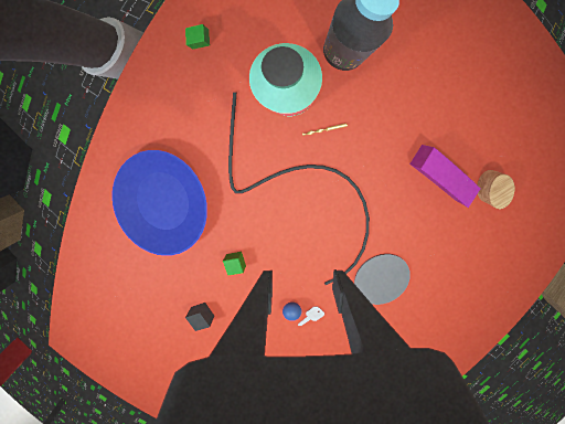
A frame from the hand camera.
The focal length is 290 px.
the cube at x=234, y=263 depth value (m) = 0.387
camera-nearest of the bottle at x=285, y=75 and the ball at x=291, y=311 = bottle
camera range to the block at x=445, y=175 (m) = 0.318
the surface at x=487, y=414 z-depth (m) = 1.424
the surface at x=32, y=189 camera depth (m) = 1.057
